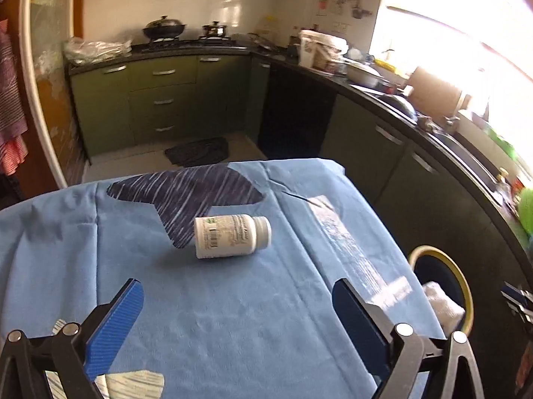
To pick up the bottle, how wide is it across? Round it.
around 5 cm
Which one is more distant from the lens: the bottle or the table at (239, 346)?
the bottle
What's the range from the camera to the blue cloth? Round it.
around 21 cm
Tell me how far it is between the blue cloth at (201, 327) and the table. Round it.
around 4 cm
